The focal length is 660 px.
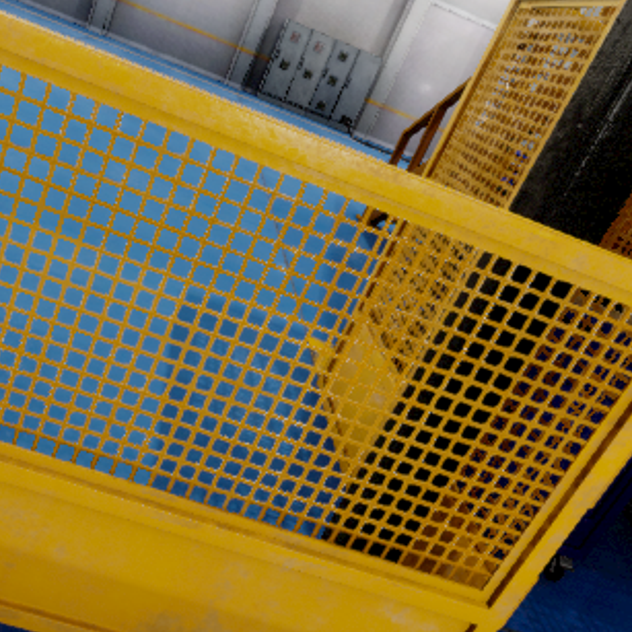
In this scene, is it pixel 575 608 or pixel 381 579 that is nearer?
pixel 381 579

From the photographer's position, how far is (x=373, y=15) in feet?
59.5

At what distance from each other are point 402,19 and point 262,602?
18.7 meters

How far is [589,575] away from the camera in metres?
3.39

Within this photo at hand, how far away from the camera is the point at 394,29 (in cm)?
1839

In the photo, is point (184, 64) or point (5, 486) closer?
point (5, 486)

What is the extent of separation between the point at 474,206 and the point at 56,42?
2.92ft

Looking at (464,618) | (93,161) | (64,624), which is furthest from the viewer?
(93,161)

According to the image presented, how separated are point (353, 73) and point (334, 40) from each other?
1024 millimetres

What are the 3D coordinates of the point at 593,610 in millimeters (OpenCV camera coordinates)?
(1149, 1249, 3150)

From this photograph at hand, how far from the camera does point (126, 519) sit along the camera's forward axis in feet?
5.46

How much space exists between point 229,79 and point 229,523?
18.0 meters

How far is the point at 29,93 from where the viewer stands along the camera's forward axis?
24.0ft

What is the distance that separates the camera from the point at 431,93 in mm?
19329

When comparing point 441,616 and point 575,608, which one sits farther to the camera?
point 575,608

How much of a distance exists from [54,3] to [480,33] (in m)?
11.8

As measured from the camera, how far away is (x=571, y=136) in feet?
6.08

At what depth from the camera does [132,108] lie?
48.8 inches

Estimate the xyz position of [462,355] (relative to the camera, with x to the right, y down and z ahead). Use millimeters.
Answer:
(318, 83, 1596)

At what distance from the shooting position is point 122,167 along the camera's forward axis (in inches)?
243

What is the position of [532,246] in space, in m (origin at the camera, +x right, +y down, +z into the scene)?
(0.44, -0.15, 1.47)

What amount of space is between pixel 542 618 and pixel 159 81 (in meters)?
2.66

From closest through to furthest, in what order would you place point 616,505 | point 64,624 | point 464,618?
point 64,624 < point 464,618 < point 616,505
